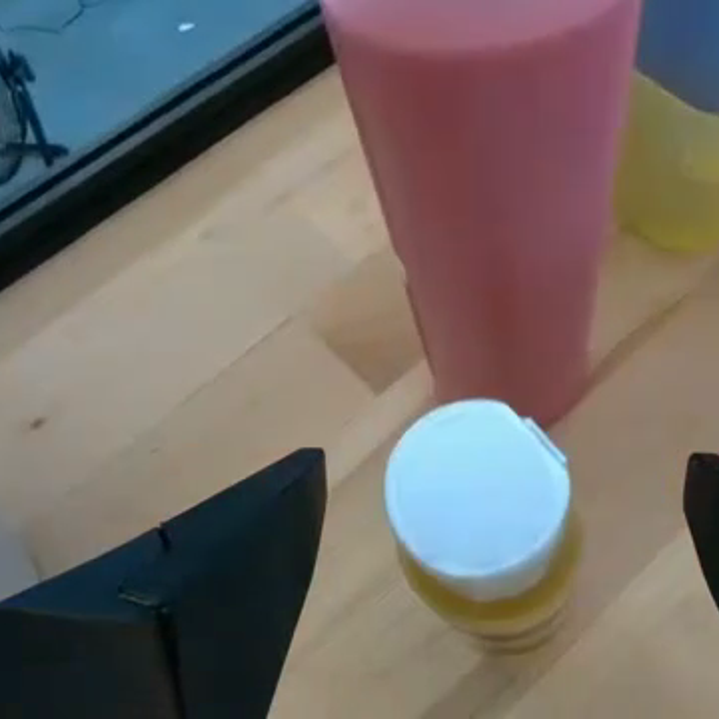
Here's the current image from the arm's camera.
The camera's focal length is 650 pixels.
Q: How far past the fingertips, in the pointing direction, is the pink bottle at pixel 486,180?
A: About 0.5 in
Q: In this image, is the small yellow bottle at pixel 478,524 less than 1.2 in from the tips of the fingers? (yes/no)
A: Yes
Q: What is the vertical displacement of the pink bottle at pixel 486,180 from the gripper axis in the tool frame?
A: Up: 1.9 in
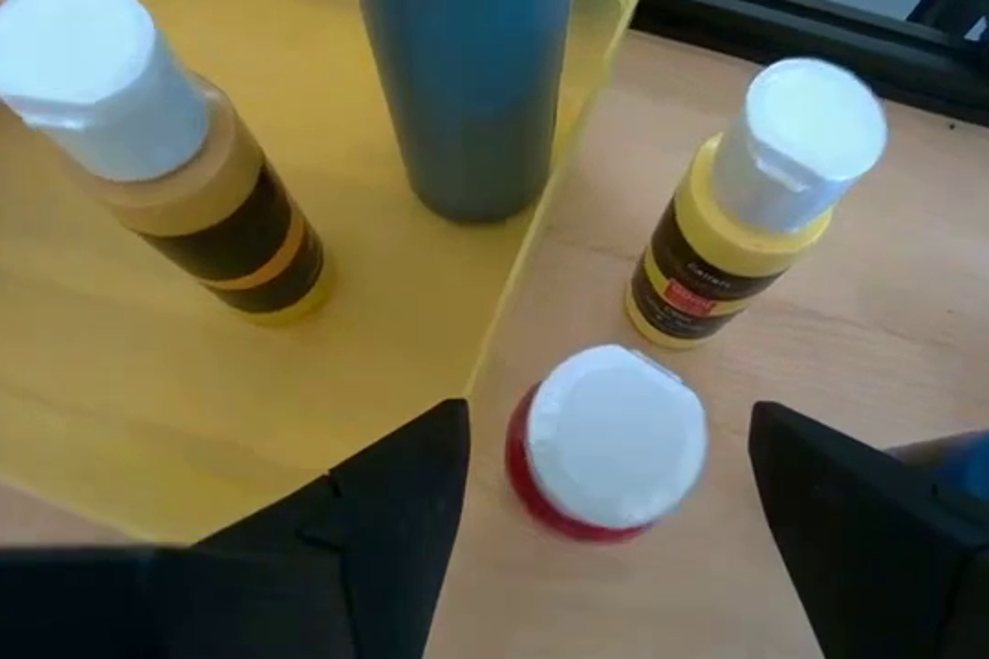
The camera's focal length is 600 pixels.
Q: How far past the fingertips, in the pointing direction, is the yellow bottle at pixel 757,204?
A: About 0.9 in
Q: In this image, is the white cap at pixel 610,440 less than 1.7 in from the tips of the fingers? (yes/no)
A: Yes
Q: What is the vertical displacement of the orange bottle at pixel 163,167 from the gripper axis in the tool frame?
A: Up: 1.7 in
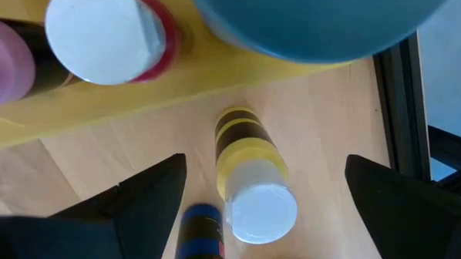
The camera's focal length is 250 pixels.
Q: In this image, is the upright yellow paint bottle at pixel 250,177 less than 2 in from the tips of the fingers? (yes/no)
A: Yes
